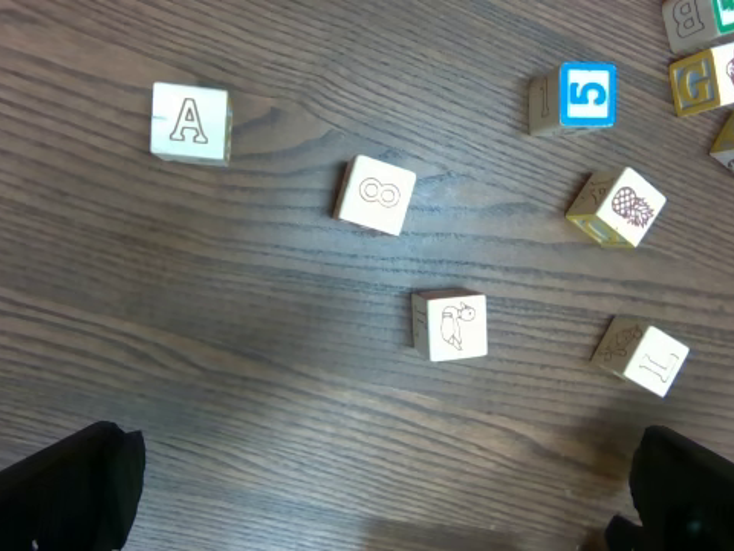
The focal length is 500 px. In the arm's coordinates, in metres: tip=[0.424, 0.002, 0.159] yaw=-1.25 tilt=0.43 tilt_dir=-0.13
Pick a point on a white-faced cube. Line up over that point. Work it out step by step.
White-faced cube: at (190, 109)
Spot straight below the gripper: (306, 318)
Gap right in the image ~ -0.051 m
Gap up in the image ~ 0.095 m
Image right, in the arm's axes = (cos(yaw), sin(yaw)) = (cos(-1.25), sin(-1.25)) = (0.315, -0.949)
Image up, in the arm's axes = (-sin(yaw), cos(yaw)) = (0.949, 0.315)
Move = gap right * image right + gap up * image up = -0.051 * (0.315, -0.949) + 0.095 * (0.949, 0.315) = (0.074, 0.078) m
Goal = tip + move = (0.424, 0.002) + (0.074, 0.078) = (0.498, 0.080) m
Distance to move = sqrt(0.074**2 + 0.078**2) = 0.108 m
Lined up already (within 0.02 m)? 0.108 >= 0.02, so no
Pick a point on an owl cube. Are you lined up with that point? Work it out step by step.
Owl cube: at (641, 354)
Spot straight below the gripper: (306, 318)
Gap right in the image ~ 0.174 m
Gap up in the image ~ -0.017 m
Image right, in the arm's axes = (cos(yaw), sin(yaw)) = (cos(-1.25), sin(-1.25)) = (0.315, -0.949)
Image up, in the arm's axes = (-sin(yaw), cos(yaw)) = (0.949, 0.315)
Move = gap right * image right + gap up * image up = 0.174 * (0.315, -0.949) + (-0.017) * (0.949, 0.315) = (0.039, -0.170) m
Goal = tip + move = (0.424, 0.002) + (0.039, -0.170) = (0.463, -0.168) m
Distance to move = sqrt(0.039**2 + (-0.170)**2) = 0.174 m
Lined up (within 0.02 m)? 0.174 >= 0.02, so no
